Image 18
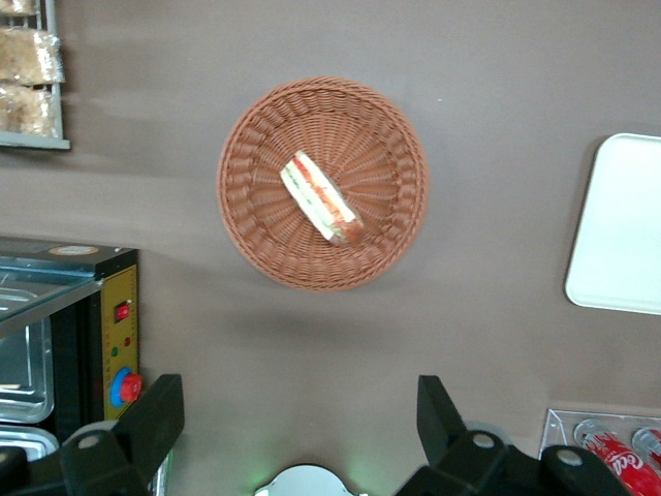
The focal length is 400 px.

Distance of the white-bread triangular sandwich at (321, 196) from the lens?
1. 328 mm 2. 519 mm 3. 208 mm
2. 519 mm
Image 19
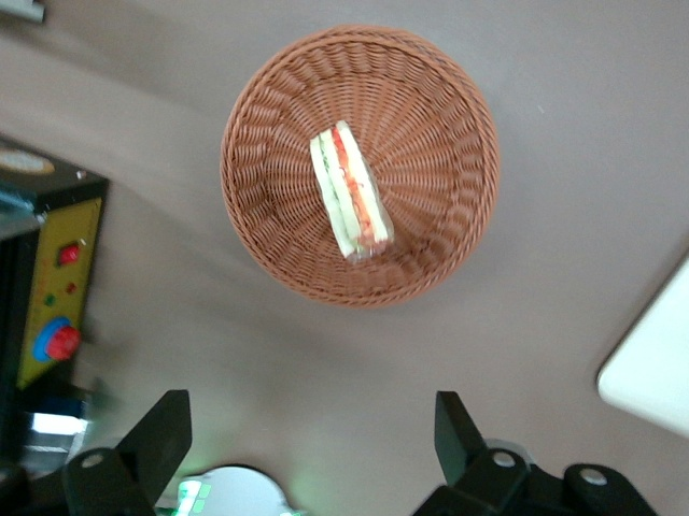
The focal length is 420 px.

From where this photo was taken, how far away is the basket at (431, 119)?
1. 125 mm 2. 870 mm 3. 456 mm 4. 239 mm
3. 456 mm
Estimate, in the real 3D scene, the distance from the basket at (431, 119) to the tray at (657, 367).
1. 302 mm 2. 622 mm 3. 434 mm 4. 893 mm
3. 434 mm
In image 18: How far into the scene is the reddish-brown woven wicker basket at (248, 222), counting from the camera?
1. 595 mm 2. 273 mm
1. 595 mm
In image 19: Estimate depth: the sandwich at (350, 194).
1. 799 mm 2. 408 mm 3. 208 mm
2. 408 mm
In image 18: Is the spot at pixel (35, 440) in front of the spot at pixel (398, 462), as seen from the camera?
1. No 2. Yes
2. Yes
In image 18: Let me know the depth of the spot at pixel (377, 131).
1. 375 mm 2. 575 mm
2. 575 mm
